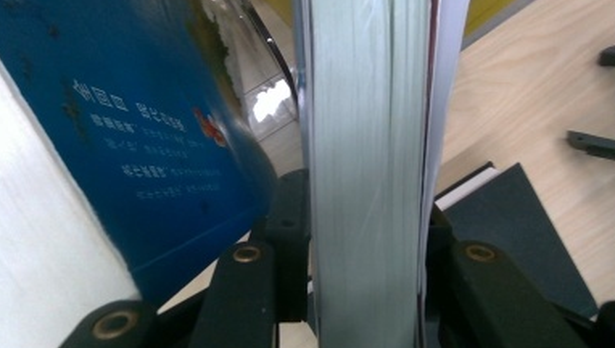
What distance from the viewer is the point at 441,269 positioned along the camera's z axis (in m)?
0.078

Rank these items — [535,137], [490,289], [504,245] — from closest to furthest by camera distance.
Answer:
[490,289] → [504,245] → [535,137]

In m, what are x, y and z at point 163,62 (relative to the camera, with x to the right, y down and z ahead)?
(-0.059, -0.046, 0.142)

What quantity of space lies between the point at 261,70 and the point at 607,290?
0.383 meters

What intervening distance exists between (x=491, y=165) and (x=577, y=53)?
134mm

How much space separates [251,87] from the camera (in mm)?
295

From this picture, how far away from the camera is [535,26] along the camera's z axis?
31.7cm

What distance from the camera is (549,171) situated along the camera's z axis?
0.321m

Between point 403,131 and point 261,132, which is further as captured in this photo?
point 261,132

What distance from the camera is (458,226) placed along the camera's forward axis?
274 millimetres

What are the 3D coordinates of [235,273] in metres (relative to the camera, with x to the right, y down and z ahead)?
(-0.014, 0.019, 0.066)

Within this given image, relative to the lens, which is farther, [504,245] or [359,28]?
[504,245]

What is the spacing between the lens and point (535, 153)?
32.0 cm

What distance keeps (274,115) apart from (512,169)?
0.653ft

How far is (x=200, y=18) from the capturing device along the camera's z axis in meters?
0.234

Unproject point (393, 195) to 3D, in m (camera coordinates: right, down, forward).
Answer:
(0.017, 0.004, 0.069)

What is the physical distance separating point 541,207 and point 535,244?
31mm

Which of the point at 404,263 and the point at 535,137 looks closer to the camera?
the point at 404,263

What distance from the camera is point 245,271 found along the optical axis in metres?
0.067

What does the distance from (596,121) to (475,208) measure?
166 millimetres

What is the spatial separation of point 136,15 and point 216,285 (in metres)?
0.117

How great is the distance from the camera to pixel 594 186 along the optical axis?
326 mm

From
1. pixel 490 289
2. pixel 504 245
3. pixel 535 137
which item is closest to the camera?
pixel 490 289
